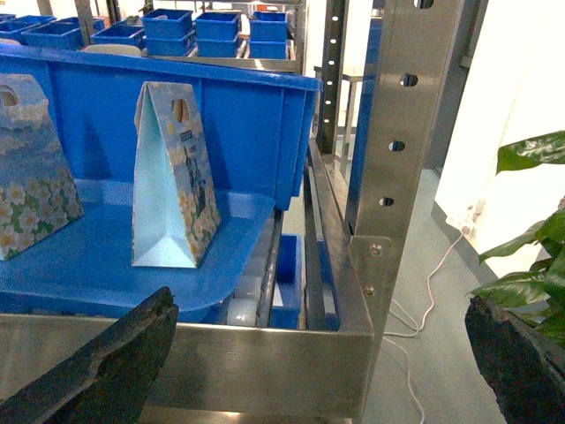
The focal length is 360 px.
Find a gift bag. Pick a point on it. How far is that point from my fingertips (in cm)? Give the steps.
Where the fingertips would meet: pixel (321, 298), depth: about 10.1 cm
Gift bag: pixel (175, 209), depth: about 29.9 cm
Forward = object depth - fingertip depth = 29.9 - 10.1 = 19.8 cm
Right of the fingertips: about -10.6 cm
Down from the fingertips: about -3.0 cm
Total distance = sqrt(forward^2 + right^2 + down^2) = sqrt(19.8^2 + (-10.6)^2 + (-3.0)^2) = 22.7 cm
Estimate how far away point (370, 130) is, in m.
0.269
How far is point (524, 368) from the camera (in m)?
0.078
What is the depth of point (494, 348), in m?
0.087
